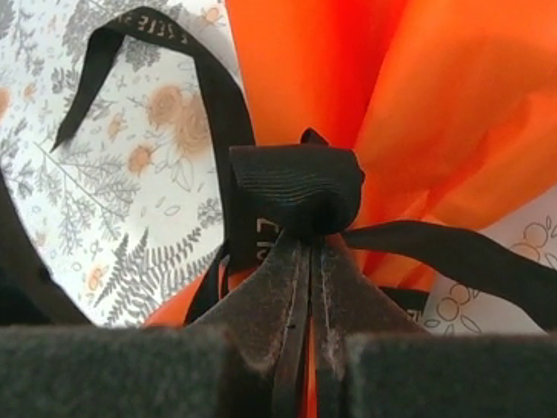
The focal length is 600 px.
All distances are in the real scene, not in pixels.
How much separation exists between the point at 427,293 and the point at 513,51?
0.334ft

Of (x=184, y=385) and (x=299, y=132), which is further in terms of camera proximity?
(x=299, y=132)

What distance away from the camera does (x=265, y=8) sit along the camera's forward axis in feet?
0.60

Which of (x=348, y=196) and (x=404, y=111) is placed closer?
(x=348, y=196)

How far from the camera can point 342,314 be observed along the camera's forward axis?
0.292ft

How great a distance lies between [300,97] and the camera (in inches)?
7.61

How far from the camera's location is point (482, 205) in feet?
0.63

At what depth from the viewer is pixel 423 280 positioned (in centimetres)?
23.1

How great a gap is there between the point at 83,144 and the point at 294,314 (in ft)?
1.29

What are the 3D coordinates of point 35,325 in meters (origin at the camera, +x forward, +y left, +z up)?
(0.179, 0.069, -0.033)

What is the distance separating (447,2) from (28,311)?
156 millimetres

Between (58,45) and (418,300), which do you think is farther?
(58,45)

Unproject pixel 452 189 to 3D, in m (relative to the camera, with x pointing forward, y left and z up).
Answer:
(0.197, -0.058, 0.007)

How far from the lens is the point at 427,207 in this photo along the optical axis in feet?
0.67

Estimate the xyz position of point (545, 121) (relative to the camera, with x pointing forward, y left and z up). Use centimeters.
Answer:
(18.1, -8.3, 2.7)

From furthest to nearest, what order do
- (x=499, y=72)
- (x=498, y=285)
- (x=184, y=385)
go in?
1. (x=498, y=285)
2. (x=499, y=72)
3. (x=184, y=385)

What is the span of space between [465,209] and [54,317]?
0.13 metres

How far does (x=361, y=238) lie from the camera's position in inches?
7.16

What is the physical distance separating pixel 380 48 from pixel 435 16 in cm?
3.5

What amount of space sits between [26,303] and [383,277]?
0.12m

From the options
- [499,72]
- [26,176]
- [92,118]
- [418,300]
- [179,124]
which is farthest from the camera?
[26,176]

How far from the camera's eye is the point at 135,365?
0.04 m

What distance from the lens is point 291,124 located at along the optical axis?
0.643 ft
